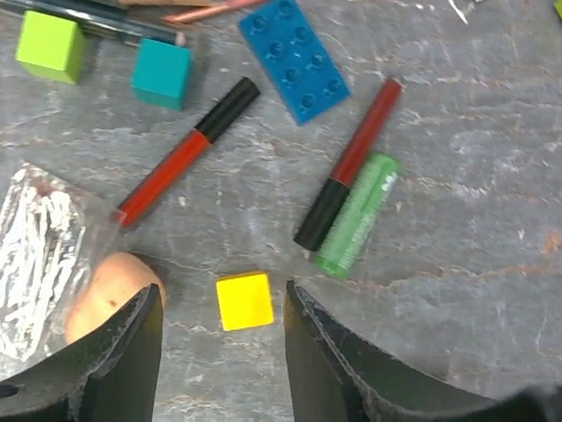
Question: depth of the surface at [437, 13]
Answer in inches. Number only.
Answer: 11.7

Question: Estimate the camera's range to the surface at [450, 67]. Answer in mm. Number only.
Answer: 296

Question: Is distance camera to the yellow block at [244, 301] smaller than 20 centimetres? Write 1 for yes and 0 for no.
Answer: 0

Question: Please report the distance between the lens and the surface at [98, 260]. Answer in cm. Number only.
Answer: 24.9

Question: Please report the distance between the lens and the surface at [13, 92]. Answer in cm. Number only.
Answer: 25.8

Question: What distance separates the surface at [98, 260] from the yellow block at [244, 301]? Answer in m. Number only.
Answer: 0.077

